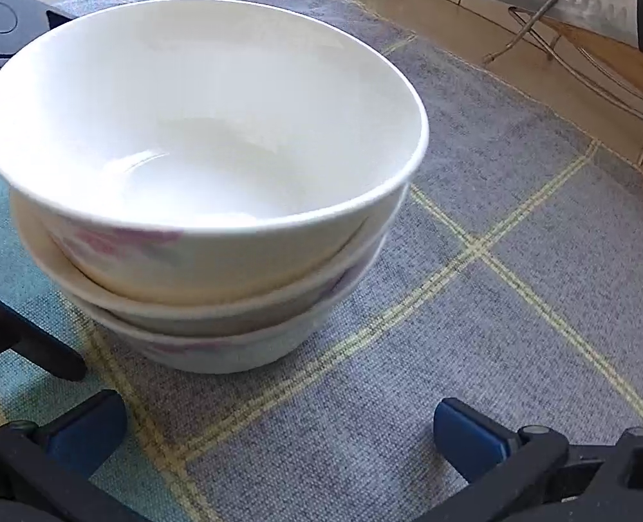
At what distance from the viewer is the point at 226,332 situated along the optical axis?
0.108 meters

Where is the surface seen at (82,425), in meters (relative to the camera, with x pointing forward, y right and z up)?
(0.101, -0.057, -0.040)

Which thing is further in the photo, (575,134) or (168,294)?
(575,134)

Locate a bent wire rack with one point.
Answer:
[639, 40]

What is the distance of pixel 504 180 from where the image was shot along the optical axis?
0.806 feet

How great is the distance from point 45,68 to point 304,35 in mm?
81

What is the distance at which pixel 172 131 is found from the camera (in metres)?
0.151

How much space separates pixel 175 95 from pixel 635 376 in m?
0.218

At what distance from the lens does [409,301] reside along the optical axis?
187 millimetres

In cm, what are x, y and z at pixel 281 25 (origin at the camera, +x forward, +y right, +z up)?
(14.6, -1.2, 7.9)

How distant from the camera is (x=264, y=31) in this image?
147mm

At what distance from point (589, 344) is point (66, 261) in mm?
199

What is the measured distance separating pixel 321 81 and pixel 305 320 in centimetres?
7.7

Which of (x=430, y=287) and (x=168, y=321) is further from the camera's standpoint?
(x=430, y=287)

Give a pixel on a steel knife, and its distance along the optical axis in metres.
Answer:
(620,8), 0.245 metres

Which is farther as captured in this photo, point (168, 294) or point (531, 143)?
point (531, 143)

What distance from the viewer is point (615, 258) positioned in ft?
0.724

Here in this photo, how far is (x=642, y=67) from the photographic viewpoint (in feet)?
0.822

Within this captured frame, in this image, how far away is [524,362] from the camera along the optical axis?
175 millimetres
